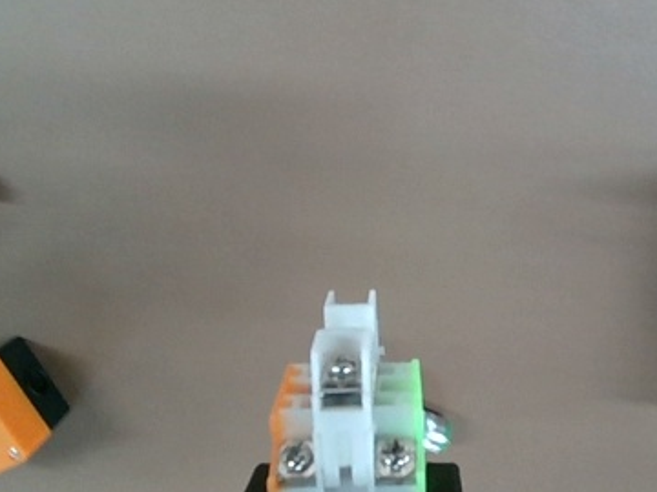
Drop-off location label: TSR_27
How far is point 229,239 from where the picture was taken? Measure in centimetres. Digits only.
Answer: 49.9
Tell which is farther away: the spot near 349,429 or point 225,53.
Answer: point 225,53
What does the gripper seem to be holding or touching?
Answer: A white plastic part with metal screws
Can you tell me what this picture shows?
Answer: A white plastic piece with metal screws and orange and green sides sits at the bottom of the view over a plain greyish-brown surface, with an orange and black object at the left edge.
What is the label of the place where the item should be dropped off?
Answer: TSR_27
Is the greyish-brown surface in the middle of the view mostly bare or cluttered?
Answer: Mostly bare
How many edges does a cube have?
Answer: Twelve
What's the depth of point 112,86 in this frame? Measure in centimetres. Digits only.
Answer: 47.7
How do point 188,321 and point 531,137 compare, which is closer to the camera?
Answer: point 531,137
